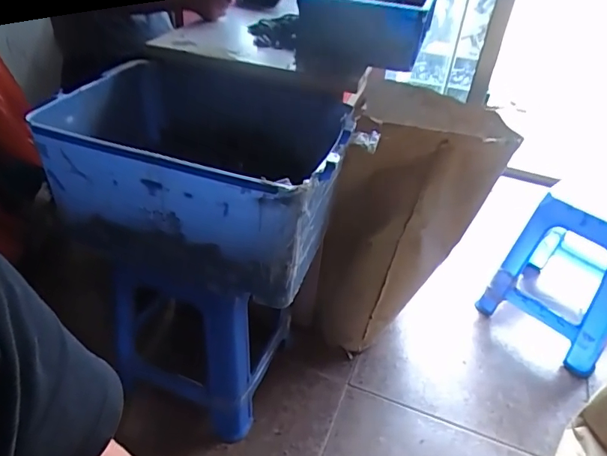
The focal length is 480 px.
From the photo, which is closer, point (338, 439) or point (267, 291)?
point (267, 291)

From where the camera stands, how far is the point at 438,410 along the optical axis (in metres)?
1.229

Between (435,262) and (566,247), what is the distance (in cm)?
61.8

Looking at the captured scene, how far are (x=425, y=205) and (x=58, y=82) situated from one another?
3.310 feet

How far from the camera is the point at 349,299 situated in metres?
1.314

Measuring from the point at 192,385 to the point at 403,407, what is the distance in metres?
0.542

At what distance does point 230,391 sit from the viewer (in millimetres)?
1027

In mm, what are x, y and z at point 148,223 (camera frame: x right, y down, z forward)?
(-261, -8, 807)

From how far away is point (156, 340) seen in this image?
1281 mm

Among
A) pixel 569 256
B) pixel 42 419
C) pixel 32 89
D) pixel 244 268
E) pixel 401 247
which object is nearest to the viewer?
pixel 42 419

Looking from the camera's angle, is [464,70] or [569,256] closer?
[569,256]

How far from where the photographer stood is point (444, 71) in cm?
232.4

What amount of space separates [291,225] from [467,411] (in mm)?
820

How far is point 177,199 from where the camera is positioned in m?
0.750

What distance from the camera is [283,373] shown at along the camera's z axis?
4.389 feet

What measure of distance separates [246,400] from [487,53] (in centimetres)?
193.6

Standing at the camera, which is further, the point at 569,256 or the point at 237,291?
the point at 569,256

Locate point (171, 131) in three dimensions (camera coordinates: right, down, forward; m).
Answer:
(-0.282, -0.206, 1.031)

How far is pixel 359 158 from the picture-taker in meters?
1.028

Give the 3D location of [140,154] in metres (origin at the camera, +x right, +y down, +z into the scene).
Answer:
(-0.229, -0.104, 0.676)

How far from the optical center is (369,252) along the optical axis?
1206mm

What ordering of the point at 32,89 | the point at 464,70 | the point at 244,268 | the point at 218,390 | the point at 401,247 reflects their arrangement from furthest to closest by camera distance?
the point at 464,70 → the point at 32,89 → the point at 401,247 → the point at 218,390 → the point at 244,268

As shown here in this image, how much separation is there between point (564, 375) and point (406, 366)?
1.515 ft
